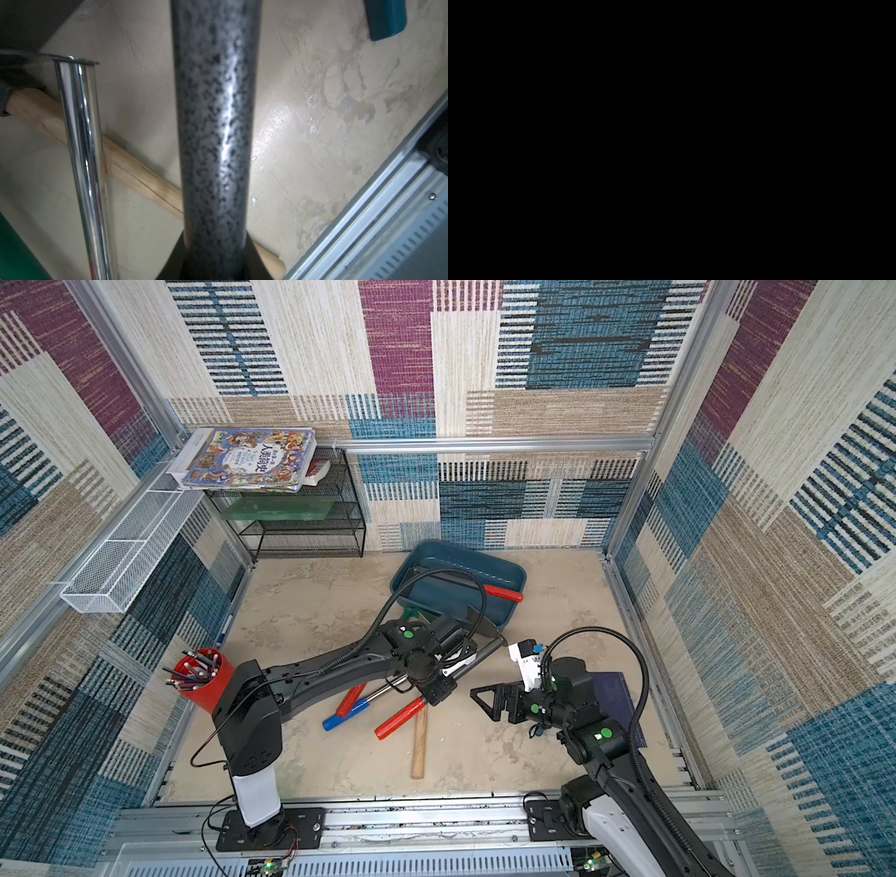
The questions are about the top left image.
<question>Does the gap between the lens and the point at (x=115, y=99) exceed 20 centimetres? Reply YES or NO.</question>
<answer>NO.</answer>
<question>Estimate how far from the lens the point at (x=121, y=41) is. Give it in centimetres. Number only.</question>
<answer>15.1</answer>
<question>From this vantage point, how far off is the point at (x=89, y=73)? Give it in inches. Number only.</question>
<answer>4.5</answer>
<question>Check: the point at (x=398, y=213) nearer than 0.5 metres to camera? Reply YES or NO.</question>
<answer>YES.</answer>
